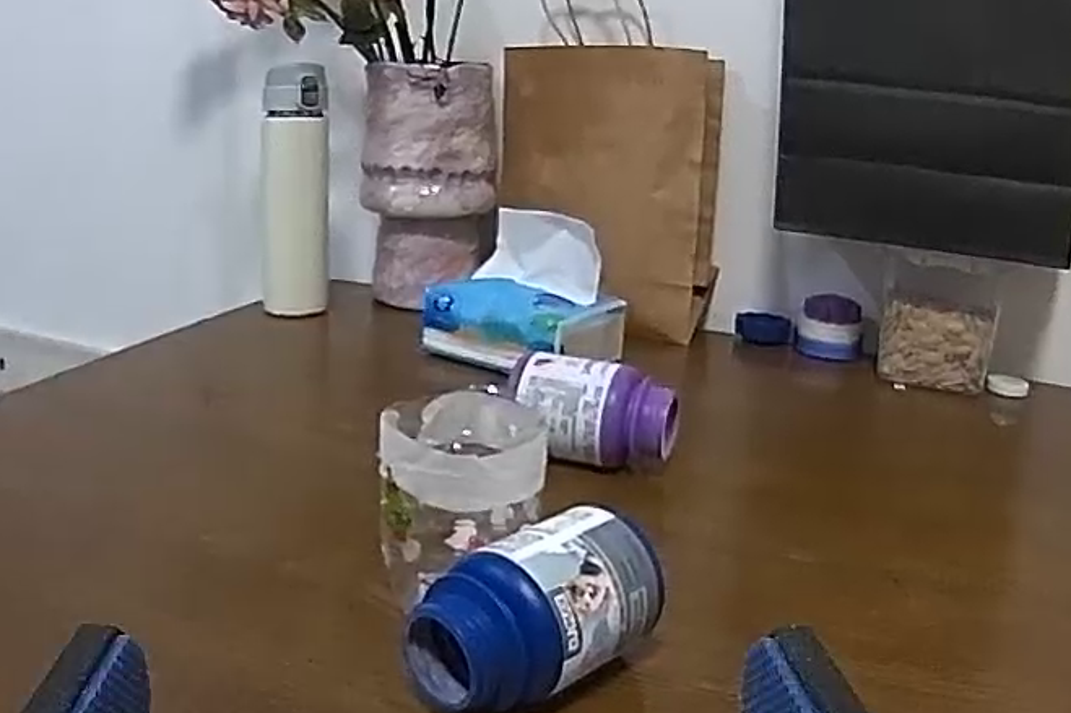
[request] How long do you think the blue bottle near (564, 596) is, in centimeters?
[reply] My estimate is 10.9 cm.
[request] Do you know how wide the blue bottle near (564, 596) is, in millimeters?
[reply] 61 mm wide.
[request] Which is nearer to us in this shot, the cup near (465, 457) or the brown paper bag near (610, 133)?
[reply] I'd say the cup.
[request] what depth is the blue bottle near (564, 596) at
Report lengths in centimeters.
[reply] 35.7 cm or so.
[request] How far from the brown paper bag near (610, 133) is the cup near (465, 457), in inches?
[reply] 22.4 in
